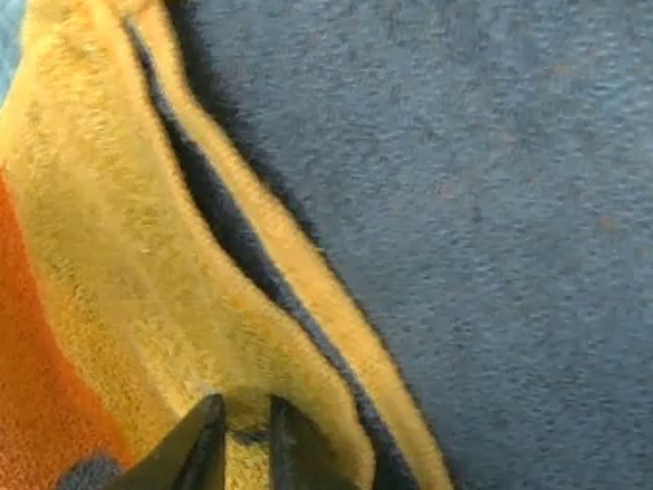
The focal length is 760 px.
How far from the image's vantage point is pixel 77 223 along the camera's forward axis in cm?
15.4

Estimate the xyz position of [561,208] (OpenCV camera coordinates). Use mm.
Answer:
(28, -4, 94)

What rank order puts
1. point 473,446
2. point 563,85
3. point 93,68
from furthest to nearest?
point 93,68 > point 473,446 > point 563,85

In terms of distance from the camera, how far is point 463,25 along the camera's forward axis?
0.312ft

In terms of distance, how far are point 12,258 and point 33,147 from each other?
25 mm

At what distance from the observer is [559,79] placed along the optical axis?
89 millimetres

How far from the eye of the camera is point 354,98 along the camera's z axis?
11.1 cm

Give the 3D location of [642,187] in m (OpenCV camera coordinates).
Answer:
(0.035, -0.006, 0.087)

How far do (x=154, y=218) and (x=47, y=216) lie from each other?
33 mm

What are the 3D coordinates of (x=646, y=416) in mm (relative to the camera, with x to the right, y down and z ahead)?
(40, 22, 96)

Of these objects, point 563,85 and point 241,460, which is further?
point 241,460

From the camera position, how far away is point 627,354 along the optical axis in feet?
0.312

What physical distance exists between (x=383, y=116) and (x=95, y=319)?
84 mm

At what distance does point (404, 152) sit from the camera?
0.108 m

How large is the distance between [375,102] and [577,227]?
33mm

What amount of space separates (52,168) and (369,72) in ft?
0.256

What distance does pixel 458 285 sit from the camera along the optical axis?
11.0 centimetres

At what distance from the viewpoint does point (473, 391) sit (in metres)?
0.115

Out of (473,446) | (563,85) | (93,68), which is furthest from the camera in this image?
(93,68)

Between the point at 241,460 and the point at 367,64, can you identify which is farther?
the point at 241,460

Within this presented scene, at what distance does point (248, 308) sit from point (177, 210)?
0.022 metres

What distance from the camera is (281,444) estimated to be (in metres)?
0.114

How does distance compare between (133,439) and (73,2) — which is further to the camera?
(133,439)
